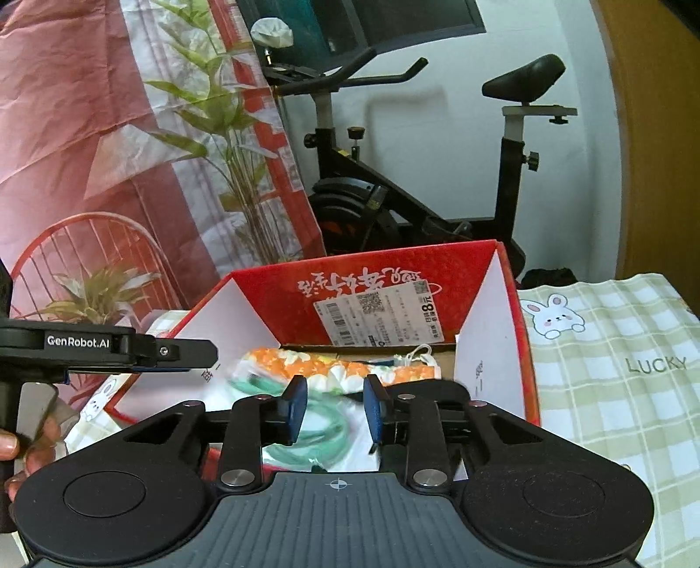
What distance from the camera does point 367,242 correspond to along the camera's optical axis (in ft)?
3.629

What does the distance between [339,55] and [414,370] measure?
4.678 feet

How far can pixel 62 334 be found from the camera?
125mm

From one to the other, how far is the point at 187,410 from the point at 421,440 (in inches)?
2.46

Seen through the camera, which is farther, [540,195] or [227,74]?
[540,195]

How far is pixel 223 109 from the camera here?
725 mm

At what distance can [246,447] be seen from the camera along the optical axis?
67mm

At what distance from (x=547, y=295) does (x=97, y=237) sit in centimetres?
80.3

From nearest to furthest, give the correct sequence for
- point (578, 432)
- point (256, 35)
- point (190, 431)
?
point (190, 431) < point (578, 432) < point (256, 35)

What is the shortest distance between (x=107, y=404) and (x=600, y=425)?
42.9 cm

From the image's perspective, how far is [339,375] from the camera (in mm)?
305

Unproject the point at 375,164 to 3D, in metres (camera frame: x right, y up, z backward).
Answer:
(0.165, 0.567, -1.218)

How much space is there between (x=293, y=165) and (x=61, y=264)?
724 mm

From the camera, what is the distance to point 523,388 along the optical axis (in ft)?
0.459

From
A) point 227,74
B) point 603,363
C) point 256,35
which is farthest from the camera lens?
point 256,35

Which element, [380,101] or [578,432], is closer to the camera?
[578,432]

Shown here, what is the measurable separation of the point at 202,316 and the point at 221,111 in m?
0.669

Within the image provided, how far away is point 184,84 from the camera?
61.9cm

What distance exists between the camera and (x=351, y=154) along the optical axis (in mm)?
966

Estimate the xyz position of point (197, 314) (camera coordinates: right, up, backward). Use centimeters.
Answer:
(-14.8, -0.9, -33.2)

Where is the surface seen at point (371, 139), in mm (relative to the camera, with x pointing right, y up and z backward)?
(145, 655, -1168)

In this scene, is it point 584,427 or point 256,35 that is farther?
point 256,35

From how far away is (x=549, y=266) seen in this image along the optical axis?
1.045 metres
